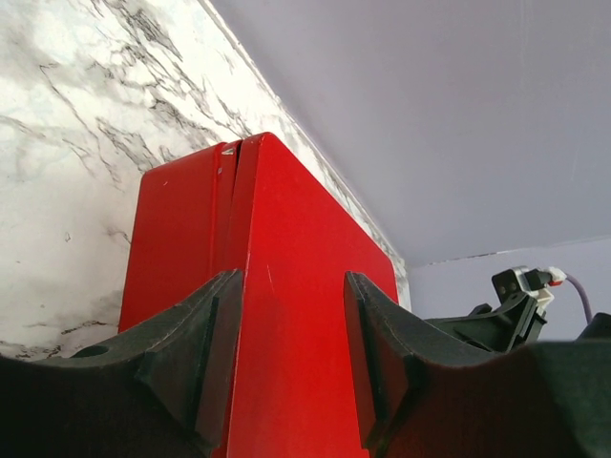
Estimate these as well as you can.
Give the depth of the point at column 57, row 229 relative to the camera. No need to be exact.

It's 0.16 metres away.

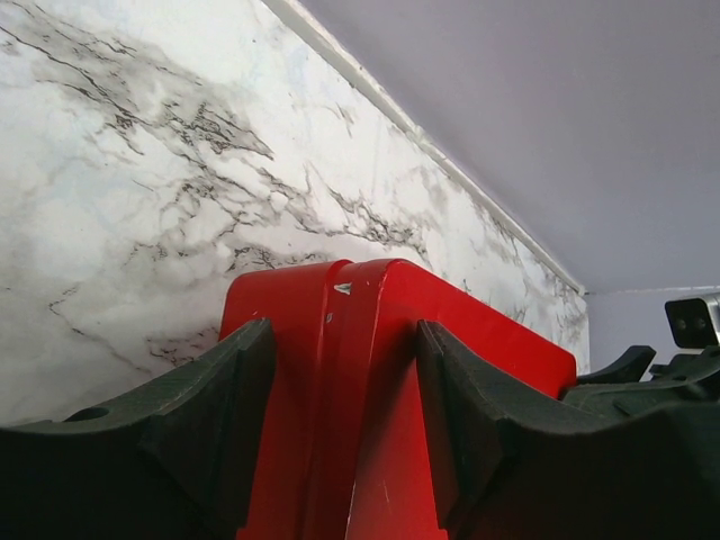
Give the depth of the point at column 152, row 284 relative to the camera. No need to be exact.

It's 0.16 metres away.

